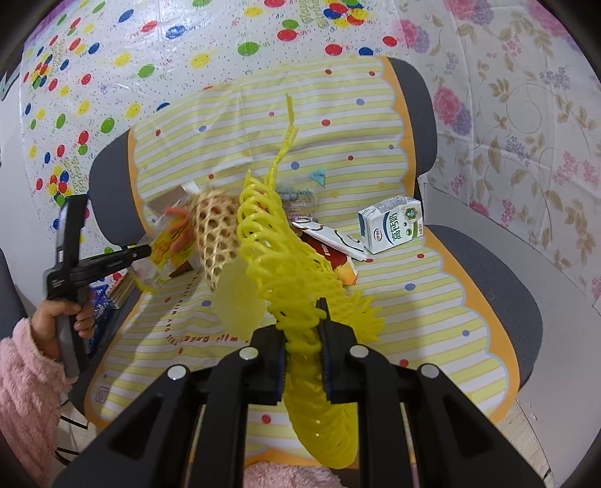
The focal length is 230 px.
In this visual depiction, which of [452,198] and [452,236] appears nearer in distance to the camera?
[452,236]

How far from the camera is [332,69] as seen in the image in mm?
328

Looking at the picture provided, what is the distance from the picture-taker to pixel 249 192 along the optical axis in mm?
112

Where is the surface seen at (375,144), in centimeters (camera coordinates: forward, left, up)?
(36.3, -13.4, 19.4)

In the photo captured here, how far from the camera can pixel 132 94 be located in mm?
370

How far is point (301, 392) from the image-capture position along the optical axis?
88mm

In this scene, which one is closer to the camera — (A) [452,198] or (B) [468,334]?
(B) [468,334]

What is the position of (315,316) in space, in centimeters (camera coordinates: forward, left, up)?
(9.5, -0.7, -2.6)

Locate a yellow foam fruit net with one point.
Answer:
[289,263]

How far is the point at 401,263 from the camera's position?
1.051 ft

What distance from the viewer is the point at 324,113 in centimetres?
35.2

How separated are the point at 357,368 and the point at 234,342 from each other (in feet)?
0.644

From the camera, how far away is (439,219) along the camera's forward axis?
0.663 meters

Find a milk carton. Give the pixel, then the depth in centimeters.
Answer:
(391, 229), 34.9 centimeters

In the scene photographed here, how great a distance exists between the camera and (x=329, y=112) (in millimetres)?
350

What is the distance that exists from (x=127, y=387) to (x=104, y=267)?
16.7 cm

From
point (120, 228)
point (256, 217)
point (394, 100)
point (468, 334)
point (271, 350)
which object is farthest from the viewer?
point (120, 228)

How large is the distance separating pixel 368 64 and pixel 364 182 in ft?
0.801

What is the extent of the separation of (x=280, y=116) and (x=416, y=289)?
351mm
